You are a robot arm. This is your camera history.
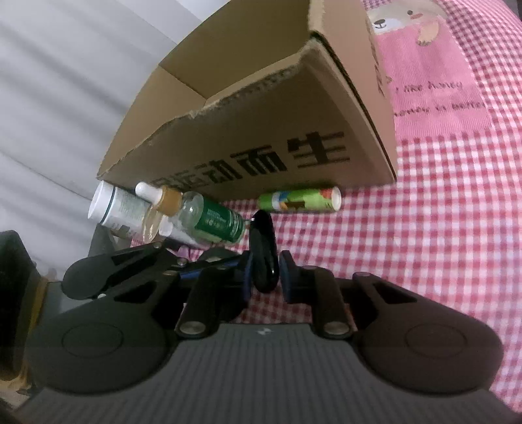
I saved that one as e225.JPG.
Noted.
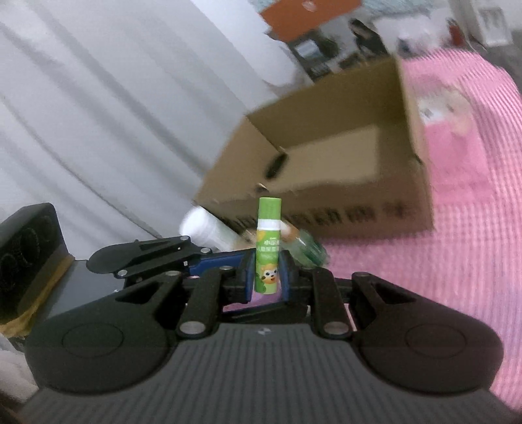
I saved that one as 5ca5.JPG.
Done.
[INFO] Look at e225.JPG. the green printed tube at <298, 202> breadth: 0.014 m
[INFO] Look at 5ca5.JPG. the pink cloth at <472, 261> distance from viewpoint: 0.163 m
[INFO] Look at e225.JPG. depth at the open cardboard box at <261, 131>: 0.106 m
